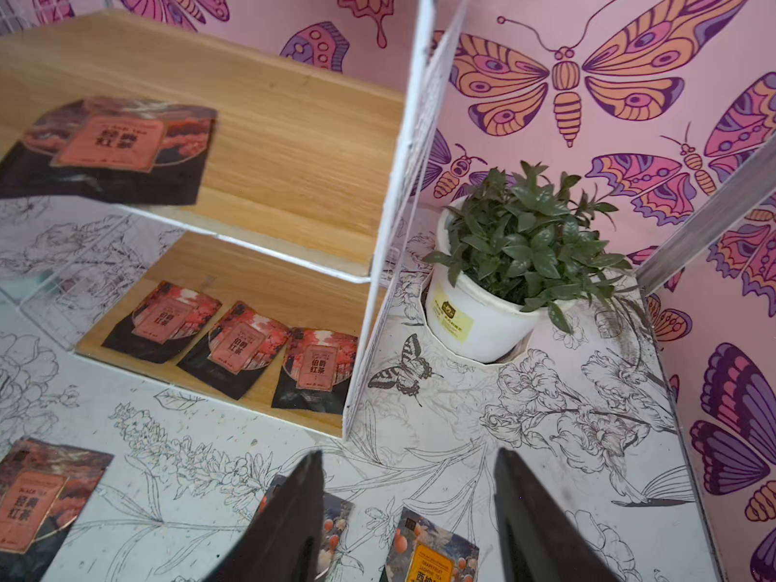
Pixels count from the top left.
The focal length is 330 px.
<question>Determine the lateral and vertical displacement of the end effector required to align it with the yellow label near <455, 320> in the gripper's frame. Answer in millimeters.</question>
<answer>49mm right, 112mm down.</answer>
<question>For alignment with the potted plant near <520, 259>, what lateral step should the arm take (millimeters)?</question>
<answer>90mm right.</answer>
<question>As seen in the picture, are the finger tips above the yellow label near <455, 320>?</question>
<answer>No.</answer>
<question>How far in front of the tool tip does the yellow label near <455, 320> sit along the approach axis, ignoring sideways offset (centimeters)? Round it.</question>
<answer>26cm.</answer>
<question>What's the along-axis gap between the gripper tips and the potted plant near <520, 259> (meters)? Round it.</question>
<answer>0.19m.</answer>
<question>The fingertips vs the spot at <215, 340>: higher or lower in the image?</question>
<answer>Lower.</answer>
